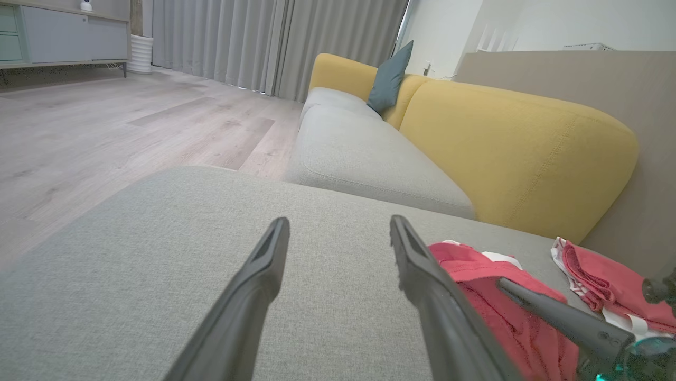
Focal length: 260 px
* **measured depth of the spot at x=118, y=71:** 2.487 m.
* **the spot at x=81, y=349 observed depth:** 0.176 m.
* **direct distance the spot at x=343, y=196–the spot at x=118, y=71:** 3.239 m.
